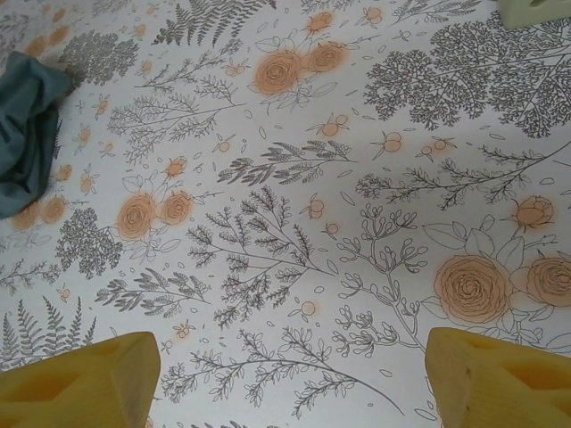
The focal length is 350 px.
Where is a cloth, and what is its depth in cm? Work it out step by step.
Pixel: (30, 85)
Edges: (3, 217), (39, 63)
Apparent size = √((39 − 3)² + (217 − 63)²) = 158 px
True size ≈ 16.0 cm
Depth = focal length × true size ÷ apparent size = 350 × 16.0 ÷ 158 = 35.4 cm
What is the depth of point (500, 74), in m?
0.227
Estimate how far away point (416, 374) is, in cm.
19.2
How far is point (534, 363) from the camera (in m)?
0.071
